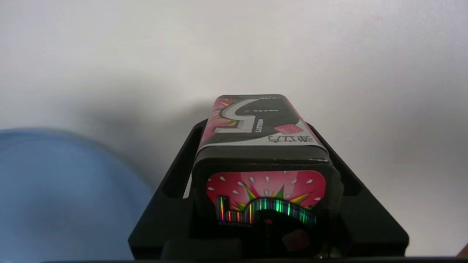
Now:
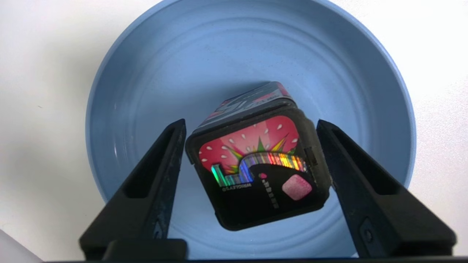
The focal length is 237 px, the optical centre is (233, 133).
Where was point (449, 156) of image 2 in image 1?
hidden
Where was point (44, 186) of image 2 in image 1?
out of view
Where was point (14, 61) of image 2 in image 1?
out of view
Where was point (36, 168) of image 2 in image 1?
out of view
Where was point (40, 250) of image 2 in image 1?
out of view
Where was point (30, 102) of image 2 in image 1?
out of view
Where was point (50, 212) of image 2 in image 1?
out of view
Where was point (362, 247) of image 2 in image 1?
on the gripper
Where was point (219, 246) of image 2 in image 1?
out of view
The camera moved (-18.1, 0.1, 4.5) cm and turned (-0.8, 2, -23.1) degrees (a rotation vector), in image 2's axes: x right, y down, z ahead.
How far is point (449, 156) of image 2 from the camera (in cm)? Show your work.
In image 1: hidden, so can't triangulate
Estimated depth ≈ 15.8 cm
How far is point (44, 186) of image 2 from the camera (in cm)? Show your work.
In image 1: out of view, so can't triangulate
Estimated depth ≈ 21.7 cm
